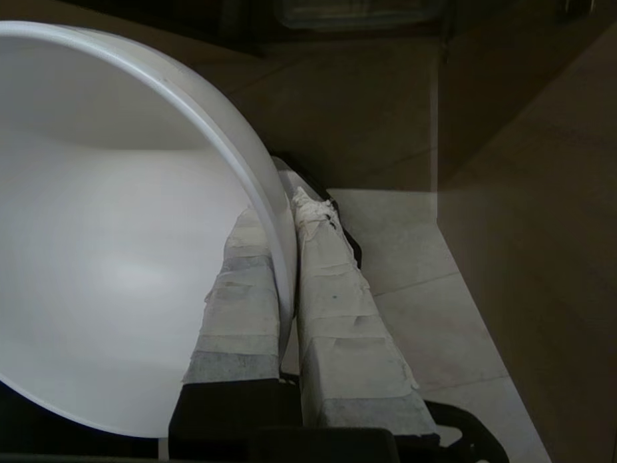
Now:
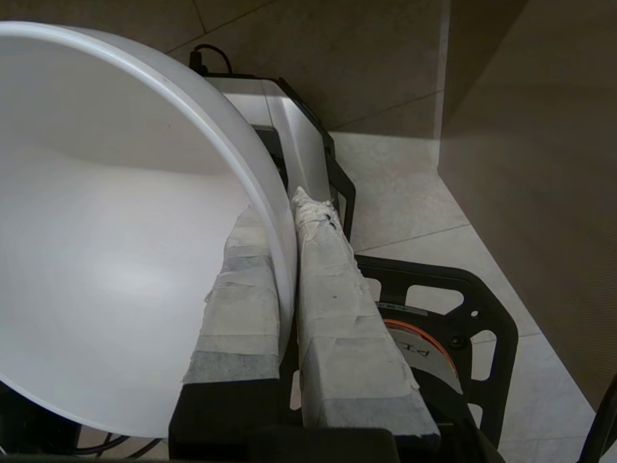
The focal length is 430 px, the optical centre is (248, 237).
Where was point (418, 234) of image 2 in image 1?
[423, 280]
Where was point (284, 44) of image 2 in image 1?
[285, 111]
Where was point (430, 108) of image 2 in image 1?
[426, 164]
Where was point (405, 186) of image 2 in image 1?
[408, 236]
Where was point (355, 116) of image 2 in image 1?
[356, 173]
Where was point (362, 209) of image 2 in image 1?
[368, 259]
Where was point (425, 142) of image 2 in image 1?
[424, 195]
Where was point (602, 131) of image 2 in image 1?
[566, 281]
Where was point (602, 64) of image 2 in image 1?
[561, 224]
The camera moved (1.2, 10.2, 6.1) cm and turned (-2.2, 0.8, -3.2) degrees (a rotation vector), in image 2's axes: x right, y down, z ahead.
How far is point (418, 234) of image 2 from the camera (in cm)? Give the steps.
Same point in image 1: (423, 280)
Lens distortion: small
With the camera's turn undone = (423, 280) rotated by (2.2, -0.8, 3.2) degrees = (413, 273)
Shift in y = 273 - 234 = 39 px
Pixels from centre = 273 - 237 = 36 px
Depth = (focal length · move down - pixels from centre · move ahead) / shift = (430 · 10.2 - 36 · 6.1) / 39 = (4386 - 219.6) / 39 = 4166.4 / 39 = 106.8 cm
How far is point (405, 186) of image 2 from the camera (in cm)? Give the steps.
Same point in image 1: (408, 236)
Lens distortion: small
With the camera's turn undone = (408, 236) rotated by (2.2, -0.8, 3.2) degrees = (402, 228)
Shift in y = 228 - 186 = 42 px
Pixels from centre = 228 - 237 = -9 px
Depth = (focal length · move down - pixels from centre · move ahead) / shift = (430 · 10.2 - (-9) · 6.1) / 42 = (4386 - (-54.9)) / 42 = 4440.9 / 42 = 105.7 cm
